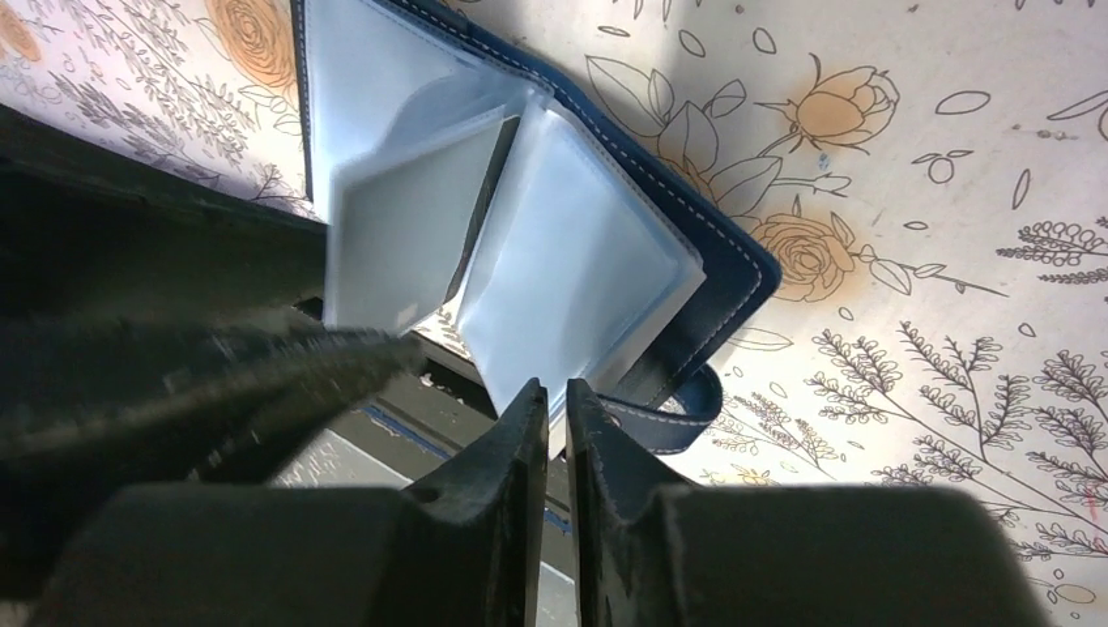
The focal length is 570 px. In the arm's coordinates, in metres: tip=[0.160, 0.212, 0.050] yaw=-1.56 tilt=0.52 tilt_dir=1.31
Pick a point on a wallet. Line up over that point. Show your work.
Wallet: pixel (498, 205)
Spot straight below the gripper: (579, 357)
Offset right in the image ~ -0.040 m
Offset up in the image ~ 0.025 m
Image right, in the arm's axes = (cos(yaw), sin(yaw)) = (cos(-1.56), sin(-1.56)) = (0.011, -1.000)
Image up, in the arm's axes = (-sin(yaw), cos(yaw)) = (1.000, 0.011)
Move = offset right * image right + offset up * image up = -0.040 * (0.011, -1.000) + 0.025 * (1.000, 0.011) = (0.025, 0.040) m
Target = tip + move = (0.160, 0.212) + (0.025, 0.040) = (0.185, 0.252) m
Distance to move = sqrt(0.025**2 + 0.040**2) = 0.047 m
Already lined up (within 0.02 m)? 0.047 >= 0.02, so no
